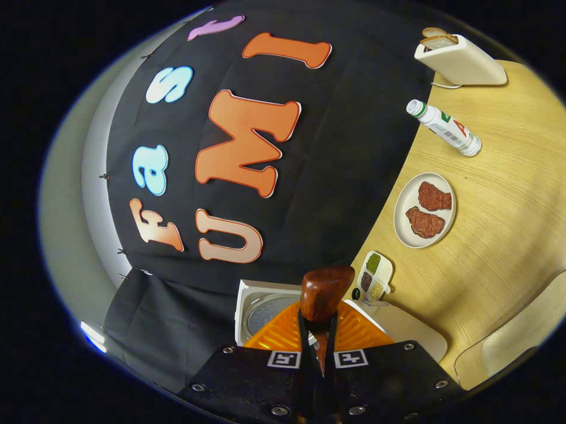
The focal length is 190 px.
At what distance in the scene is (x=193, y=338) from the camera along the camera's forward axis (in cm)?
65.7

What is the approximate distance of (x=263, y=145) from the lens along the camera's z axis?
572 mm

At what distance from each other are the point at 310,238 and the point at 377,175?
387 millimetres

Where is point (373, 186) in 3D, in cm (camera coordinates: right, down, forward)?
(32.1, -10.5, 61.6)

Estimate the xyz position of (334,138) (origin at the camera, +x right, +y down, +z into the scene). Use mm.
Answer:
(156, -268, 545)

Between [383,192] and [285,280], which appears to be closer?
[383,192]

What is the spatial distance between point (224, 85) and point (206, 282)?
1051 millimetres

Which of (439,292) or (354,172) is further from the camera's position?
(354,172)

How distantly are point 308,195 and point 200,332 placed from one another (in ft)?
3.026

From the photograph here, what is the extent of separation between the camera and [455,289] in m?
0.218

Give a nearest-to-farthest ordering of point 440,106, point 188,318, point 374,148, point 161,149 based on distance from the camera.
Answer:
point 440,106
point 374,148
point 161,149
point 188,318

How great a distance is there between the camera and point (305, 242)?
0.774m

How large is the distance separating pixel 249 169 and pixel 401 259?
0.569 m

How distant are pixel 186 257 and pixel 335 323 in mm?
973

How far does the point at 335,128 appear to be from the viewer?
52.7 centimetres

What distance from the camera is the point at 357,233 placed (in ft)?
2.393

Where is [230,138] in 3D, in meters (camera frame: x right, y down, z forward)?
(-0.180, -0.271, 0.566)

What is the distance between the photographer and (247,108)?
0.508 meters

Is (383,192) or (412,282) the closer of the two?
(412,282)

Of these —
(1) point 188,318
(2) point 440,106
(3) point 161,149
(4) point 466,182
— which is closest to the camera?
(4) point 466,182

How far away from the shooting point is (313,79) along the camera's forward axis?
44.5 centimetres

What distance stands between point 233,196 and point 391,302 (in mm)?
650

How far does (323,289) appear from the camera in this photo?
0.280ft
